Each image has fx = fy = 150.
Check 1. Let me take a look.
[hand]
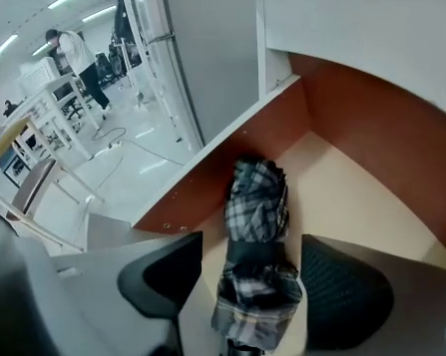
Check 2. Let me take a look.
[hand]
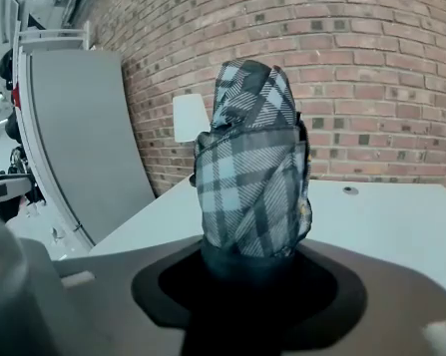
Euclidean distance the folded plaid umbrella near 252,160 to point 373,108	59 centimetres.
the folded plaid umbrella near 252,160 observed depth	7 centimetres.
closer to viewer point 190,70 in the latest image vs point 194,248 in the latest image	Point 194,248 in the latest image.
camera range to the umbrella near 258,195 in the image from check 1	15 centimetres.
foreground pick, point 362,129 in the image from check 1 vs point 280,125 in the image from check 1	Point 362,129 in the image from check 1.
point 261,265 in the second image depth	7 centimetres.
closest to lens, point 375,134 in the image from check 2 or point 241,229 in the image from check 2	Point 241,229 in the image from check 2.
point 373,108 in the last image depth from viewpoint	32 centimetres.
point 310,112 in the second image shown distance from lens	44 centimetres.
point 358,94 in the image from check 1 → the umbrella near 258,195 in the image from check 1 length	13 centimetres.
